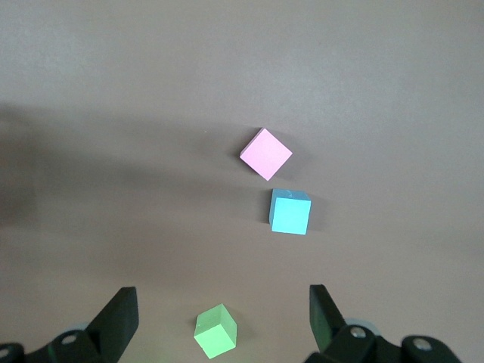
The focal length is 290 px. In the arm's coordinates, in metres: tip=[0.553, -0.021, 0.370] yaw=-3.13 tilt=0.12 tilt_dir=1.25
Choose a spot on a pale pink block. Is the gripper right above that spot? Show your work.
Pale pink block: at (265, 154)
Where the gripper would land: (244, 167)
Offset right in the image ~ 0.036 m
Offset up in the image ~ 0.032 m
Image right, in the arm's axes = (cos(yaw), sin(yaw)) = (cos(-3.13), sin(-3.13)) = (-1.000, -0.012)
Image up, in the arm's axes = (-sin(yaw), cos(yaw)) = (0.012, -1.000)
Move = offset right * image right + offset up * image up = 0.036 * (-1.000, -0.012) + 0.032 * (0.012, -1.000) = (-0.036, -0.032) m
Target = tip + move = (0.553, -0.021) + (-0.036, -0.032) = (0.517, -0.053) m
Length of the move = sqrt((-0.036)**2 + (-0.032)**2) = 0.048 m
Lined up (within 0.02 m)? 0.048 >= 0.02, so no
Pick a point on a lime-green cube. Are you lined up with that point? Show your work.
Lime-green cube: at (215, 330)
Where the gripper would land: (244, 167)
Offset right in the image ~ -0.054 m
Offset up in the image ~ -0.300 m
Image right, in the arm's axes = (cos(yaw), sin(yaw)) = (cos(-3.13), sin(-3.13)) = (-1.000, -0.012)
Image up, in the arm's axes = (-sin(yaw), cos(yaw)) = (0.012, -1.000)
Move = offset right * image right + offset up * image up = -0.054 * (-1.000, -0.012) + (-0.300) * (0.012, -1.000) = (0.050, 0.301) m
Target = tip + move = (0.553, -0.021) + (0.050, 0.301) = (0.603, 0.280) m
Length of the move = sqrt(0.050**2 + 0.301**2) = 0.305 m
Lined up (within 0.02 m)? 0.305 >= 0.02, so no
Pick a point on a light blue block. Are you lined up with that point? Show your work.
Light blue block: at (290, 212)
Where the gripper would land: (244, 167)
Offset right in the image ~ 0.078 m
Offset up in the image ~ -0.065 m
Image right, in the arm's axes = (cos(yaw), sin(yaw)) = (cos(-3.13), sin(-3.13)) = (-1.000, -0.012)
Image up, in the arm's axes = (-sin(yaw), cos(yaw)) = (0.012, -1.000)
Move = offset right * image right + offset up * image up = 0.078 * (-1.000, -0.012) + (-0.065) * (0.012, -1.000) = (-0.079, 0.064) m
Target = tip + move = (0.553, -0.021) + (-0.079, 0.064) = (0.474, 0.043) m
Length of the move = sqrt((-0.079)**2 + 0.064**2) = 0.102 m
Lined up (within 0.02 m)? 0.102 >= 0.02, so no
